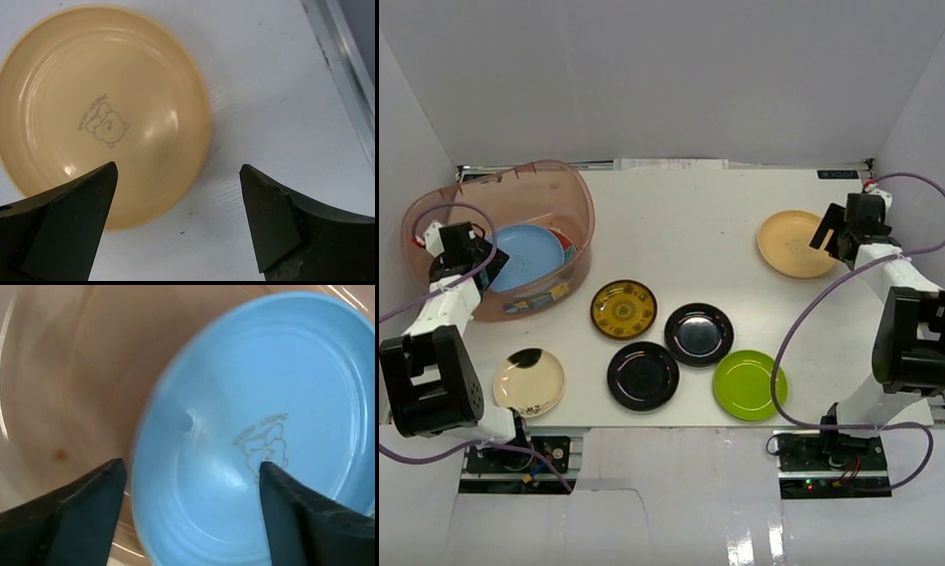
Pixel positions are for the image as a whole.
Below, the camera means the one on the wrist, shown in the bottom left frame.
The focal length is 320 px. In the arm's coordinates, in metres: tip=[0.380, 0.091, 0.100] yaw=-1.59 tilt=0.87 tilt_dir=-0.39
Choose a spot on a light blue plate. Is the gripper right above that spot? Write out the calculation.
Light blue plate: pixel (271, 429)
Where the gripper would land: (164, 453)
Gap right in the picture: about 0.079 m
Gap up in the picture: about 0.012 m
Picture right, in the arm's axes = (cos(yaw), sin(yaw)) = (cos(-1.59), sin(-1.59)) = (-0.019, -1.000)
Picture up, in the arm's axes = (-sin(yaw), cos(yaw)) = (1.000, -0.019)
Move = gap right * picture right + gap up * picture up = 0.079 * (-0.019, -1.000) + 0.012 * (1.000, -0.019) = (0.010, -0.079) m
Goal = tip + move = (0.380, 0.091) + (0.010, -0.079) = (0.390, 0.012) m
Distance to move = sqrt(0.010^2 + (-0.079)^2) = 0.080 m
Lined up (within 0.02 m)? 0.080 >= 0.02, so no
